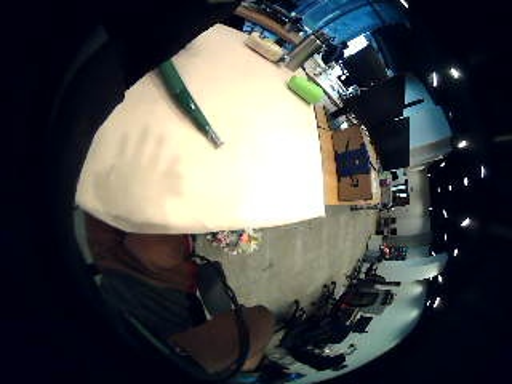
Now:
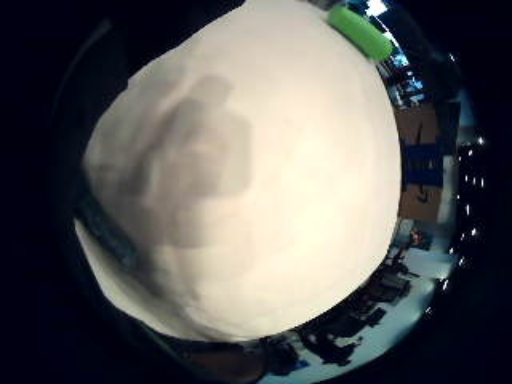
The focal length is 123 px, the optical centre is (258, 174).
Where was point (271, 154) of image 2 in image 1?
[254, 136]
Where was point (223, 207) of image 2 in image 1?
[242, 145]
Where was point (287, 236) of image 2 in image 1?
[259, 160]
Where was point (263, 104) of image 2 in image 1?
[253, 124]
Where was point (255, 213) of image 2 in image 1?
[250, 149]
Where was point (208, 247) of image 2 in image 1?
[237, 155]
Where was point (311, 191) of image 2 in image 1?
[266, 149]
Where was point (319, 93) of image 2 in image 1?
[270, 123]
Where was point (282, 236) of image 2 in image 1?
[257, 159]
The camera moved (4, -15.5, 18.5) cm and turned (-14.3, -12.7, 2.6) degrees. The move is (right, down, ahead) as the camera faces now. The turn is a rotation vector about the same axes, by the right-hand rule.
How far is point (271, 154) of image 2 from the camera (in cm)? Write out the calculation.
Match in image 1: (254, 136)
Lens distortion: small
Corrected for the turn = (254, 136) rotated by (14.3, 12.7, -2.6) degrees = (280, 97)
Disparity in y = 97 - 154 = -57 px
Pixels from centre = 97 - 174 = -77 px
Depth = (focal length · move down - pixels from centre · move ahead) / disparity = (123 · (-15.5) - (-77) · 18.5) / (-57) = (-1906.5 - (-1424.5)) / (-57) = -482 / (-57) = 8.5 cm
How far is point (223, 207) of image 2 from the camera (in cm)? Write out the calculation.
Match in image 1: (242, 145)
Lens distortion: small
Corrected for the turn = (242, 145) rotated by (14.3, 12.7, -2.6) degrees = (267, 110)
Disparity in y = 110 - 207 = -97 px
Pixels from centre = 110 - 174 = -64 px
Depth = (focal length · move down - pixels from centre · move ahead) / disparity = (123 · (-15.5) - (-64) · 18.5) / (-97) = (-1906.5 - (-1184)) / (-97) = -722.5 / (-97) = 7.4 cm
